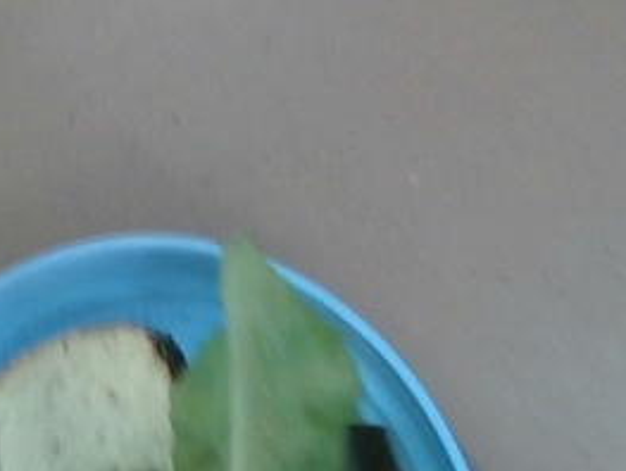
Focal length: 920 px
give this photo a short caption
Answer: green leaf on a blue dish
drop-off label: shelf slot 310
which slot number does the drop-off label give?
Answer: the label gives slot 310.
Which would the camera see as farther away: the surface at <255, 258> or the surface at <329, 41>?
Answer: surface at <329, 41>
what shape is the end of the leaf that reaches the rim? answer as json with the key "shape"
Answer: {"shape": "pointed"}
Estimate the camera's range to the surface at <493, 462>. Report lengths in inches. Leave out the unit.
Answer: 10.5
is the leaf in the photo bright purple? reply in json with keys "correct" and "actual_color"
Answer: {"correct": false, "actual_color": "green"}
